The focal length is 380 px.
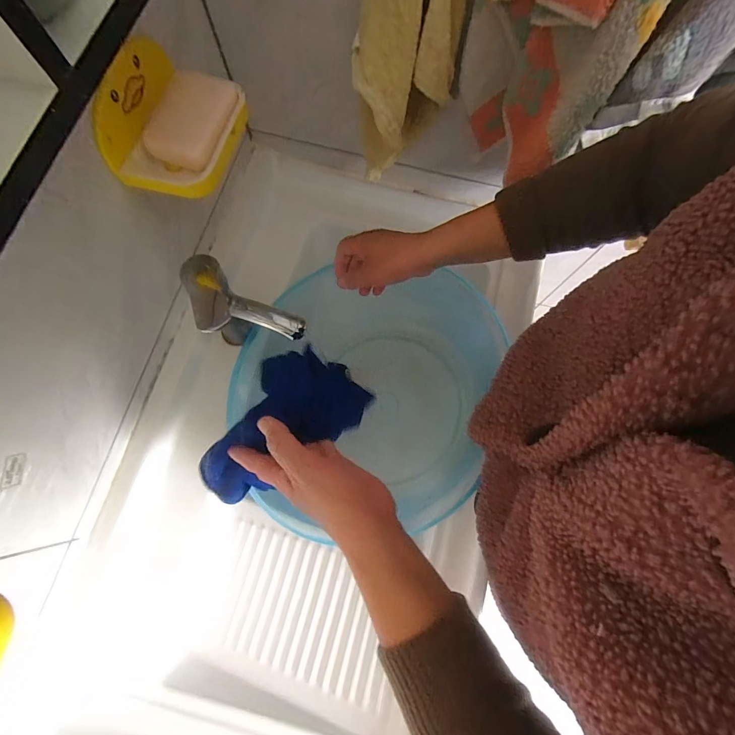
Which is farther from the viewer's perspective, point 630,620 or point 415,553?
point 415,553

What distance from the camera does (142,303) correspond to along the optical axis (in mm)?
483

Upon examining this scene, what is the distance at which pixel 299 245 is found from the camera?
59.9 cm

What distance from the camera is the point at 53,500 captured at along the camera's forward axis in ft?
1.290

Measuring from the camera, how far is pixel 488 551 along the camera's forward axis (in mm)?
265

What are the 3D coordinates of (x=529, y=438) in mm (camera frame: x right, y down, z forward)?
(95, 41, 221)

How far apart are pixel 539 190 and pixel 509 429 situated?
0.790 feet

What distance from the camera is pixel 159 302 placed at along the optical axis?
49.4 centimetres

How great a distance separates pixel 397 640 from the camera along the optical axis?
254mm

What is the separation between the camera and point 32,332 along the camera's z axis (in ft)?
1.347

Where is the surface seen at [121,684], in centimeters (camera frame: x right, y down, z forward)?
(-29.2, 37.7, 44.9)

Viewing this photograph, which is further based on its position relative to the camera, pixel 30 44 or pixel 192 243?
pixel 192 243

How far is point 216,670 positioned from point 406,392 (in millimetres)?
449

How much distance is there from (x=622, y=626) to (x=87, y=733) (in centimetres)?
57.9

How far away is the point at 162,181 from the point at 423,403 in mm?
426

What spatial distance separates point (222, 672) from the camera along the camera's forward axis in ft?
1.608

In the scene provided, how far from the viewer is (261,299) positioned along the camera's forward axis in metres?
0.594

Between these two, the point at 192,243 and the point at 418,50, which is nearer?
the point at 418,50

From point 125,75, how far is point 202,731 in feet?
2.283

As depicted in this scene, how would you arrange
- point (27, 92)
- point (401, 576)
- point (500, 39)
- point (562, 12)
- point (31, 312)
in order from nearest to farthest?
point (27, 92), point (401, 576), point (562, 12), point (500, 39), point (31, 312)

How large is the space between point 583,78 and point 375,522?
0.398 m

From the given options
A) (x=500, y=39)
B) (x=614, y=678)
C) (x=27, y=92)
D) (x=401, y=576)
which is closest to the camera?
(x=614, y=678)

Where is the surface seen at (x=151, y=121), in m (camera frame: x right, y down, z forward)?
(-0.207, -0.236, 0.362)
